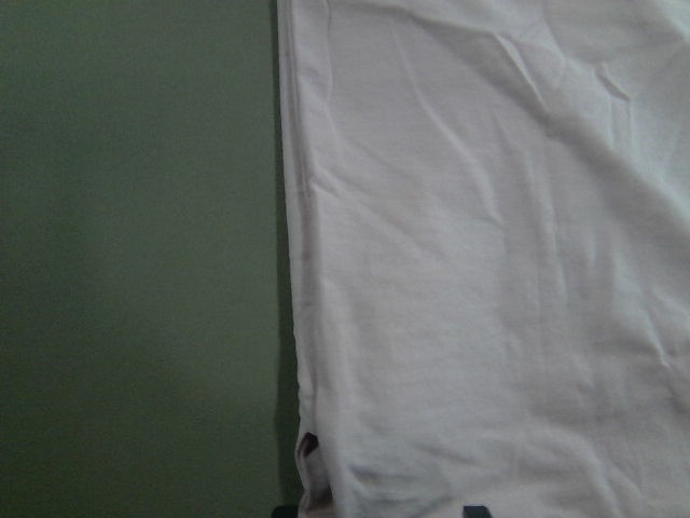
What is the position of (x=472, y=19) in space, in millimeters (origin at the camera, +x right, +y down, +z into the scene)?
(53, -100, 207)

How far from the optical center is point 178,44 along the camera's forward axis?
0.193 m

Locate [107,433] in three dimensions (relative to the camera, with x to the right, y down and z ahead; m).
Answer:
(-0.077, 0.055, 0.162)

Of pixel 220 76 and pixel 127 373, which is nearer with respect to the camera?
pixel 127 373

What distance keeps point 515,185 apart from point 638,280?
0.059 meters

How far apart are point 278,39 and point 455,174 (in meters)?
0.088

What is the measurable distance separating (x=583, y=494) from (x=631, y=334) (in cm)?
6.0

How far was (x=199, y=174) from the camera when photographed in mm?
183

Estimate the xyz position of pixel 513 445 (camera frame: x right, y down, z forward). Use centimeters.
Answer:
(5.8, 6.3, 17.3)

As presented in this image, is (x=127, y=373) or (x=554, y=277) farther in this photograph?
(x=554, y=277)

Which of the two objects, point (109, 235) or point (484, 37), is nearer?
point (109, 235)

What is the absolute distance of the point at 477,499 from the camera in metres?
0.168

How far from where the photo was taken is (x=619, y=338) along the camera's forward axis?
0.185 meters

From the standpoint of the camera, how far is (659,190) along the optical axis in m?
0.199

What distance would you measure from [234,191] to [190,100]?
0.040 m

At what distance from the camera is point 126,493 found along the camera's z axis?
0.521ft

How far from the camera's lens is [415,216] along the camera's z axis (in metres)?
0.187

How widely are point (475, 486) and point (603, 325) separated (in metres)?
0.075

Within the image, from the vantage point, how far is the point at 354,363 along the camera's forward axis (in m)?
0.173

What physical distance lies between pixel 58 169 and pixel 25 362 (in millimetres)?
67

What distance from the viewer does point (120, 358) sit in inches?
6.59
